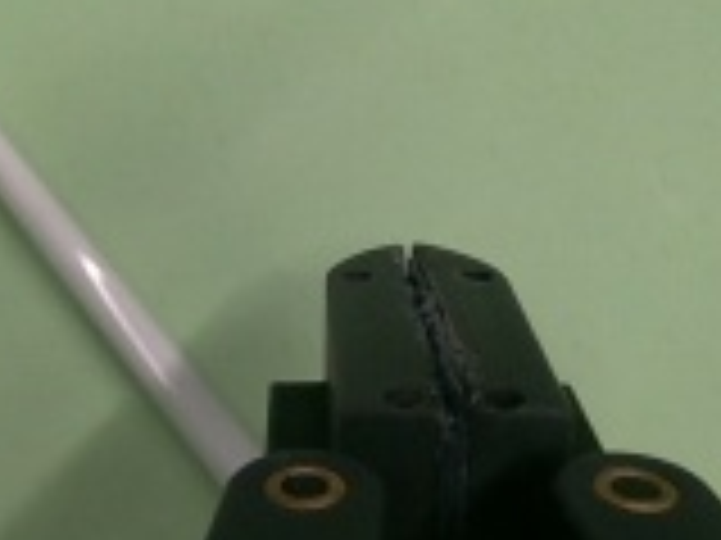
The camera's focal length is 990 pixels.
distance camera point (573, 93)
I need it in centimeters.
15.6 centimeters
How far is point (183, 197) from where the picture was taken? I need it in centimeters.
13.6 centimeters
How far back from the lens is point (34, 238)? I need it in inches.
5.1 inches
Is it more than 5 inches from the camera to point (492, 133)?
yes
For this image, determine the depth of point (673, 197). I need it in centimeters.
15.1 centimeters
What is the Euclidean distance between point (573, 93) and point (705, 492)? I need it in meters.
0.094 meters
